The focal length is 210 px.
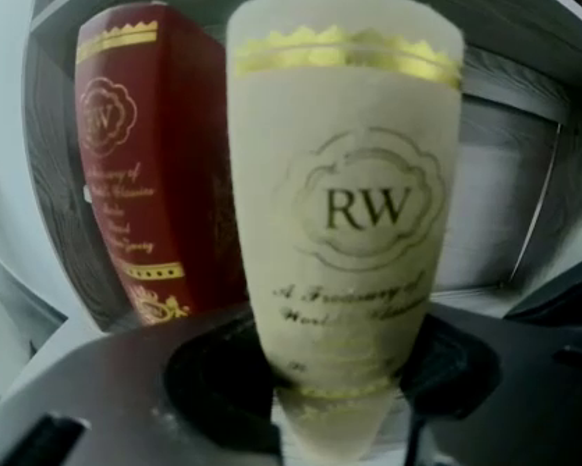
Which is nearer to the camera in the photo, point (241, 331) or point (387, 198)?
point (387, 198)

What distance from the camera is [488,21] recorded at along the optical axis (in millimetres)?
62

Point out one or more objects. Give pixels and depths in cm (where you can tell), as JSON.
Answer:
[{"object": "red book", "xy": [139, 166]}, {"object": "cream book", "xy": [347, 205], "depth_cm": 3.5}]

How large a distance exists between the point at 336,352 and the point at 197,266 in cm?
8.0

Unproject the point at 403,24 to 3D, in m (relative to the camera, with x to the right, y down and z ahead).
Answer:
(0.017, -0.035, 0.021)

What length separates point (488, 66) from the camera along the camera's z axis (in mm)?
110

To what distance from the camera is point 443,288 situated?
27.7cm

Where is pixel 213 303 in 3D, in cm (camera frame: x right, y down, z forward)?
(-4.5, 4.2, 12.3)

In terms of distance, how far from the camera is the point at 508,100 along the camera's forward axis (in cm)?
12.2

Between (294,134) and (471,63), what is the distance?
24.2 cm

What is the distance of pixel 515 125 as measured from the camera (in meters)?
0.145

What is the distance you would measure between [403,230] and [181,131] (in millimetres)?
91

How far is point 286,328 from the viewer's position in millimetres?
54

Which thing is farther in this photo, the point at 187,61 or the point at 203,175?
the point at 203,175

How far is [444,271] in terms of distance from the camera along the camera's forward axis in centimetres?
26.3

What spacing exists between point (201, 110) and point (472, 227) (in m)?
0.327

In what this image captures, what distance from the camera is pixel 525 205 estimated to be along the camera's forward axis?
18.9cm

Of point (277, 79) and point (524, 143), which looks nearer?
point (277, 79)
